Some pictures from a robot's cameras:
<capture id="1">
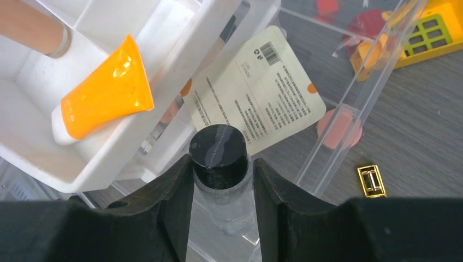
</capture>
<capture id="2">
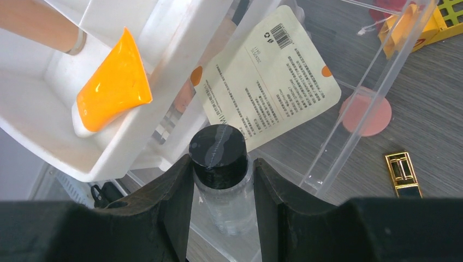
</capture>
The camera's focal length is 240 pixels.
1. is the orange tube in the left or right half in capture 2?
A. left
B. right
A
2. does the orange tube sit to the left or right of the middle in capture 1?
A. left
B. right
A
